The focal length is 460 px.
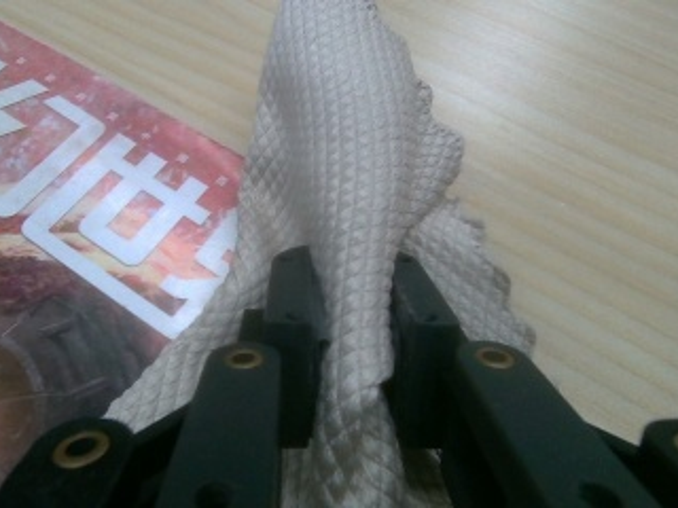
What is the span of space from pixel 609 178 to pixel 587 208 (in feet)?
0.051

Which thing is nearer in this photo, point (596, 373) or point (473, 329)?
point (473, 329)

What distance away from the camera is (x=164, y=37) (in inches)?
6.46

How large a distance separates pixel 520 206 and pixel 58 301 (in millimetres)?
134

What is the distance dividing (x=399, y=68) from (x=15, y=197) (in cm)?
10.4

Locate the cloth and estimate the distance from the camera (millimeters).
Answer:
(359, 159), 91 millimeters

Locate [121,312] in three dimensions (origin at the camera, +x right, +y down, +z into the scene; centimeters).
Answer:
(-5.2, 1.4, 10.6)

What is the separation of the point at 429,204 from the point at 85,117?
0.339 ft

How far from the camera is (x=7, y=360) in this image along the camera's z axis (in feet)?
0.320

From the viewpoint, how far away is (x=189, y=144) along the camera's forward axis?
5.15 inches

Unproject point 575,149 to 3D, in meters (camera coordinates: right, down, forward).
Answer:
(0.080, -0.036, 0.163)

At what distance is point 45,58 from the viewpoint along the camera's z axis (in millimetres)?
141

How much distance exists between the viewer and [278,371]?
0.206ft

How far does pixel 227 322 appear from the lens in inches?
3.53

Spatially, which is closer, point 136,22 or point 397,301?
point 397,301

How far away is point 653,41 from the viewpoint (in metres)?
0.193

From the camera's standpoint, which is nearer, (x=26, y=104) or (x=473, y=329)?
(x=473, y=329)

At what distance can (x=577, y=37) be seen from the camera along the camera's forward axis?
7.47 inches
